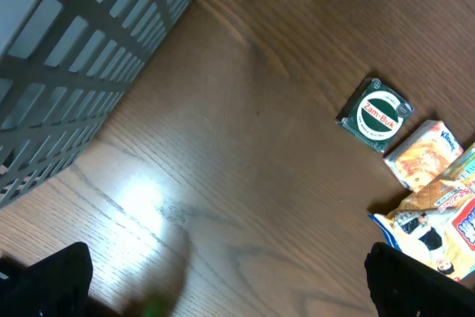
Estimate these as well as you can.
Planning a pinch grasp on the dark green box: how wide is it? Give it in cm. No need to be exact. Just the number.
7
